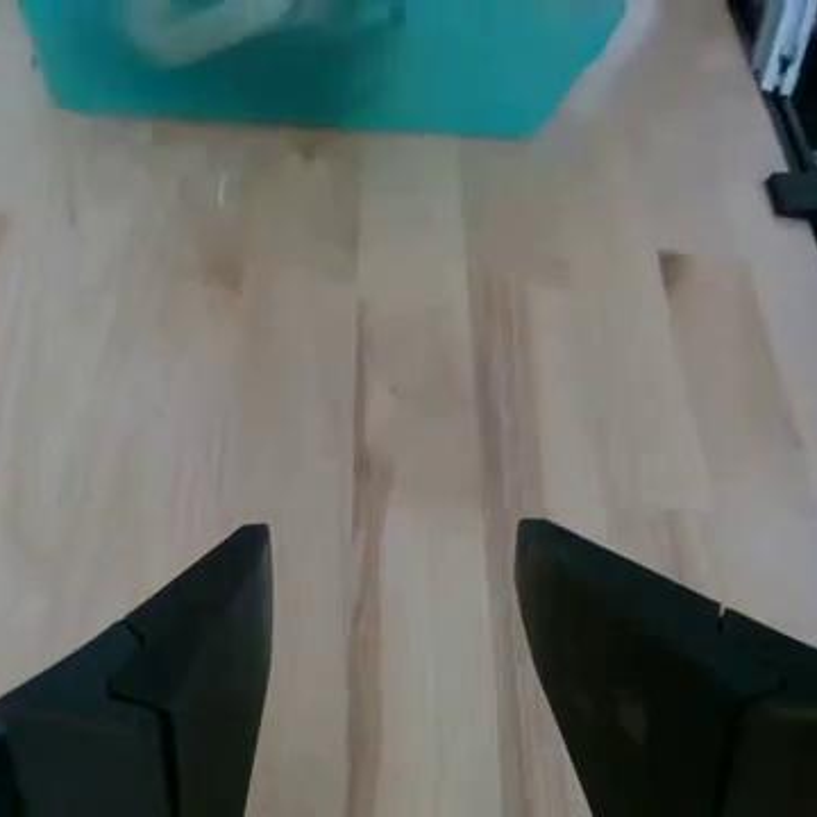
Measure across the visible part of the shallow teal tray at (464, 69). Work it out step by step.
True size ≈ 23.2 cm
Edges: (41, 69), (582, 69)
Size in the image = 582 - 41 = 541 px
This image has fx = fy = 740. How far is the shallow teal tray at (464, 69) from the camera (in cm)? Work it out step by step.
Depth = focal length * true size / size in the image = 740 * 23.2 / 541 = 31.7 cm
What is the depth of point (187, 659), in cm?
6.6
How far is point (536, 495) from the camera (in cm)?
26.8
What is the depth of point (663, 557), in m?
0.265
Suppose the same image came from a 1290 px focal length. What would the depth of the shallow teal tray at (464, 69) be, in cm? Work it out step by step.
Depth = focal length * true size / size in the image = 1290 * 23.2 / 541 = 55.3 cm
